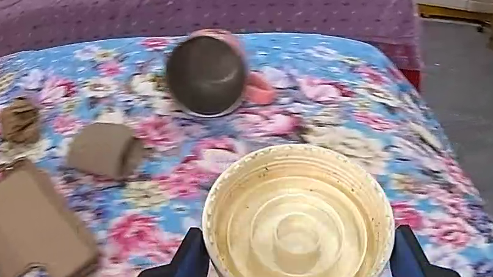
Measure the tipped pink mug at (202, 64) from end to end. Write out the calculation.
Actual size ≈ 7.8 cm
Edge pixels: (185, 40), (235, 109)
Apparent size = sqrt((235 - 185)^2 + (109 - 40)^2) = 85 px
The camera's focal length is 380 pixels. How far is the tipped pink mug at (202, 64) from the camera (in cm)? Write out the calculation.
Depth = focal length * actual size / apparent size = 380 * 7.8 / 85 = 34.9 cm
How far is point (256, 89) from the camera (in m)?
0.351
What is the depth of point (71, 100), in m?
0.351
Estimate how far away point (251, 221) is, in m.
0.118
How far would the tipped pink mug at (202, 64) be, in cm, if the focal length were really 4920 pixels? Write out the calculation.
Depth = focal length * actual size / apparent size = 4920 * 7.8 / 85 = 451.5 cm
